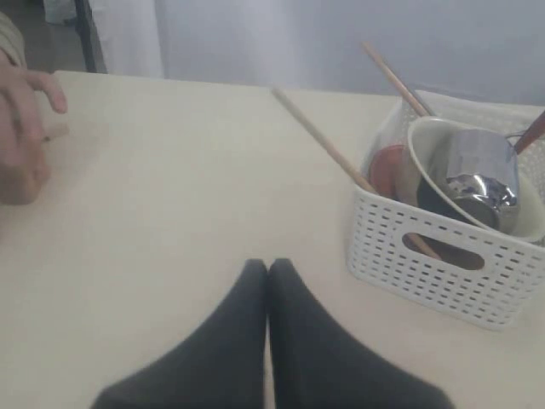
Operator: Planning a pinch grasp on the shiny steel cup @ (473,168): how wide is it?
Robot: 7.6 centimeters.
